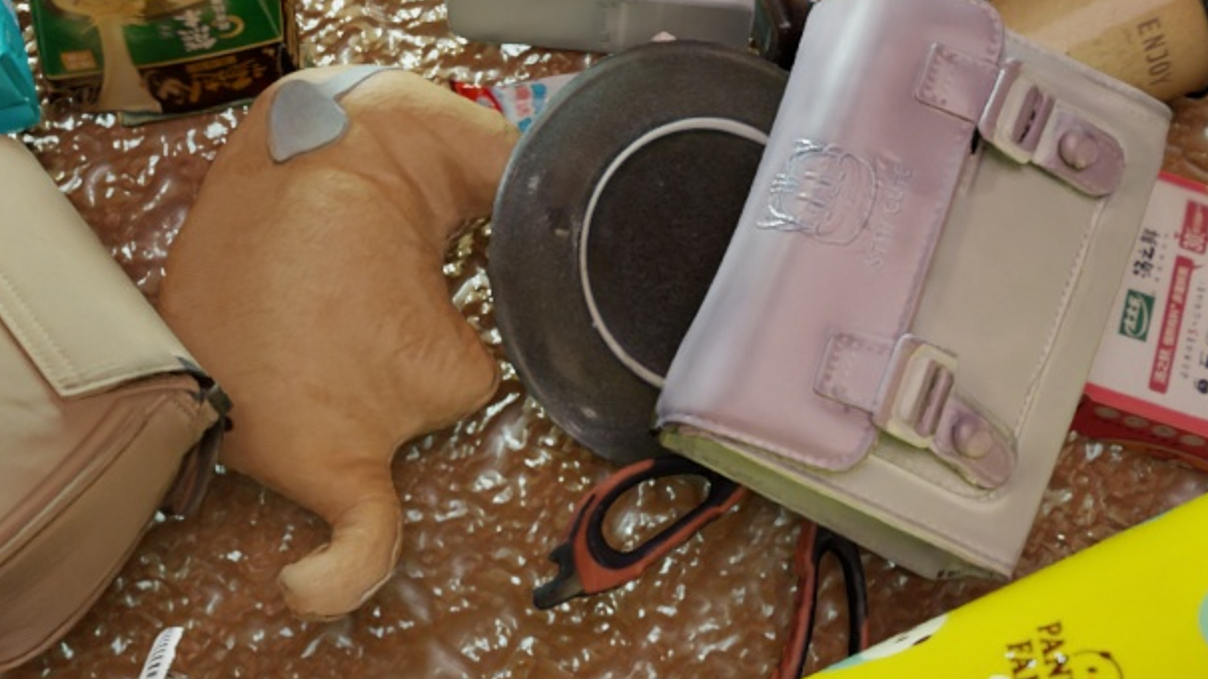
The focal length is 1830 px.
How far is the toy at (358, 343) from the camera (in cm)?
71.9
